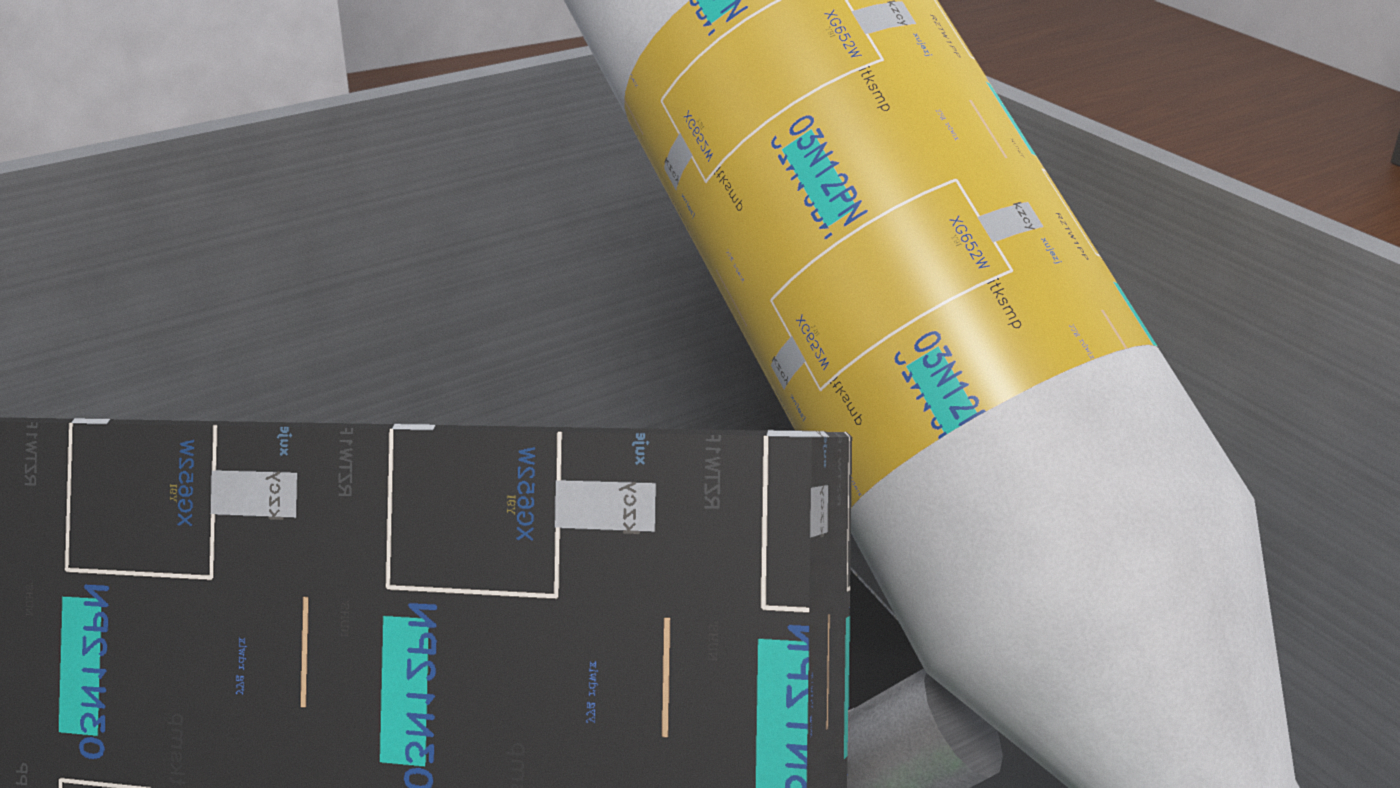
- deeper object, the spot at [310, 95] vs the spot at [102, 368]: The spot at [310, 95]
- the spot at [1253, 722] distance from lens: 270 millimeters
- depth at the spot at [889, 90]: 294 millimeters
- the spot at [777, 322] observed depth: 301 millimeters
